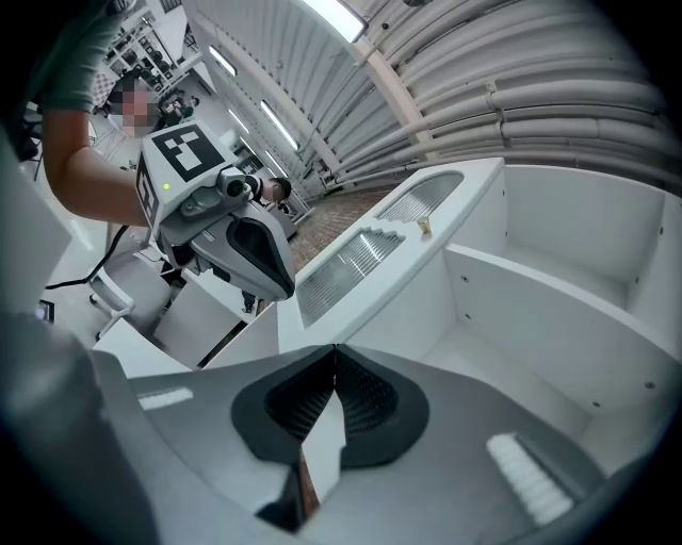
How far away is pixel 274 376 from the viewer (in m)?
0.07

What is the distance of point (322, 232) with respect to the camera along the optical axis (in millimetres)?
1830

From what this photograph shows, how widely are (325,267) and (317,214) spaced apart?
2.59 metres

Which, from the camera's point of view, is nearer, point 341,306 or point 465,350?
point 341,306

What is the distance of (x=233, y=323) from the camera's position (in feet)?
3.49

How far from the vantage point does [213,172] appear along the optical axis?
4.39 inches

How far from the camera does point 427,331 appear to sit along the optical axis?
0.962 ft

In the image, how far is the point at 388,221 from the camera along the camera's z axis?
359 millimetres

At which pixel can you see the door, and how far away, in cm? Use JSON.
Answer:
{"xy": [373, 250], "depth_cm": 33.4}

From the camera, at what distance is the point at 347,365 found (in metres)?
0.10

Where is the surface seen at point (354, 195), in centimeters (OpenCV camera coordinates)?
(23.9, -105.9, 225.2)

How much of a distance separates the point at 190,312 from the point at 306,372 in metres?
1.36

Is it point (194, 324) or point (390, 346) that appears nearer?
point (390, 346)

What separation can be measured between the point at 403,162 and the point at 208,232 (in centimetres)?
163.4

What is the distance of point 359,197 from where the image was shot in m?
1.98

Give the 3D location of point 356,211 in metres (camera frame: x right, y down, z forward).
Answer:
(0.194, -0.590, 1.642)

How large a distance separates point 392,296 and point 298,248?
1.84 metres

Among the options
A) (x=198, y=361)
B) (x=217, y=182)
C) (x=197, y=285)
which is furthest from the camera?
(x=198, y=361)
